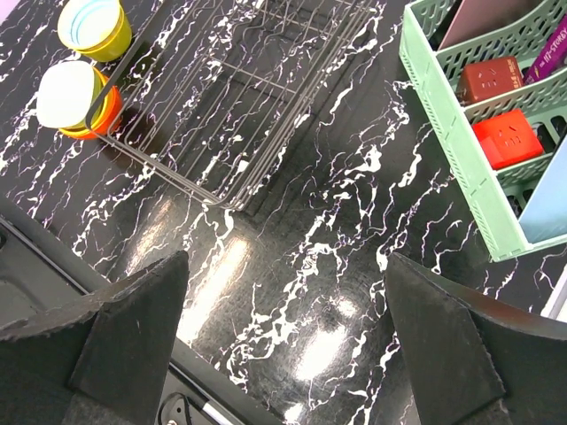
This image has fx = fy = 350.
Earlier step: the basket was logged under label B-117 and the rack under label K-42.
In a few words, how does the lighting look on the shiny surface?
Bright, with glare reflections
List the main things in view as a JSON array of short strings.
["wire rack", "stacked colourful cups", "pale green basket", "red block-like items", "purple packet", "black marbled surface", "dark gripper fingers"]
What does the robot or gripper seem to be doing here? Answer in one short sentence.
It seems to be tidying or sorting small household items on a counter.
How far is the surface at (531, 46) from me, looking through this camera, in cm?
44.2 cm
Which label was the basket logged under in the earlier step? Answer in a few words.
Label B-117
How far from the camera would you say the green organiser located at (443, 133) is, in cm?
44.6 cm
